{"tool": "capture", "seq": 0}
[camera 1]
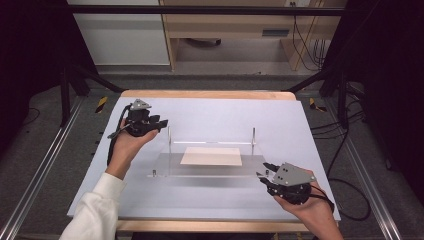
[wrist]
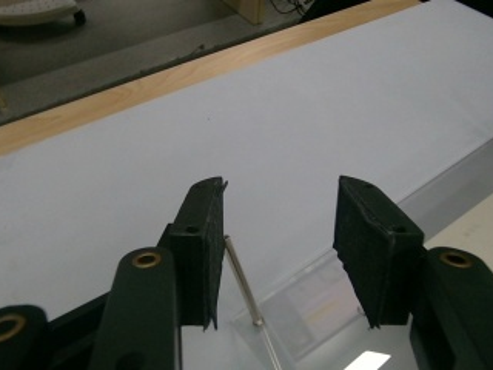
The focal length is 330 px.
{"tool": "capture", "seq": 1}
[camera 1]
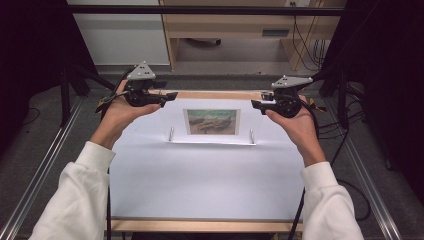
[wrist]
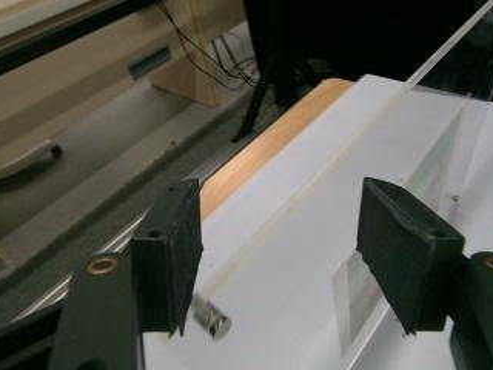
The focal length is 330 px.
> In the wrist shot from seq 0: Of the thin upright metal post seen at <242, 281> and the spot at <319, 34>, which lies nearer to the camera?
the thin upright metal post seen at <242, 281>
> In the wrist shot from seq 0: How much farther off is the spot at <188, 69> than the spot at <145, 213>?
about 14.7 cm
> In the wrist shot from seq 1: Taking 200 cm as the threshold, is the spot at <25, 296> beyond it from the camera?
no
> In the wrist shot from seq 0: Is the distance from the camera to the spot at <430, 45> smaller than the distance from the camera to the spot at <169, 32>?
yes
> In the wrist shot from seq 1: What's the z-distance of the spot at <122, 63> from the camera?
about 131.2 cm
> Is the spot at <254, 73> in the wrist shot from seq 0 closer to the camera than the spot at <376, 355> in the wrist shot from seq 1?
no
